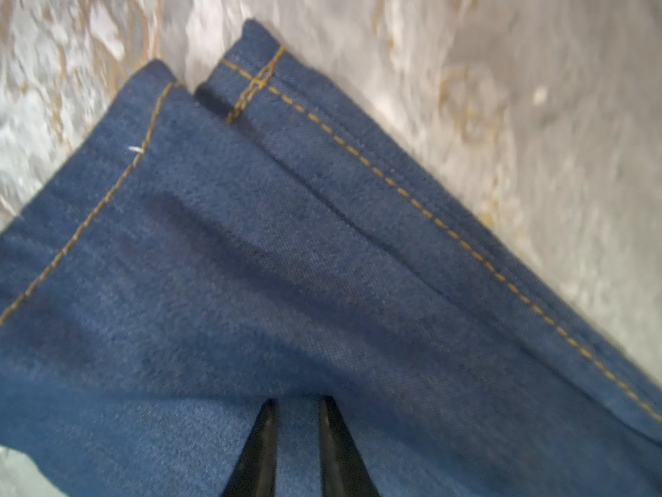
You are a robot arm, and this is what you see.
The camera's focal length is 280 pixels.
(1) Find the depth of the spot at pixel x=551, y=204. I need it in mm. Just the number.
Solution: 88
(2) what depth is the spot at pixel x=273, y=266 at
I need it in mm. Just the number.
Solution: 89
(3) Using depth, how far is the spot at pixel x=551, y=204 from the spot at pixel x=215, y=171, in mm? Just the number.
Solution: 99
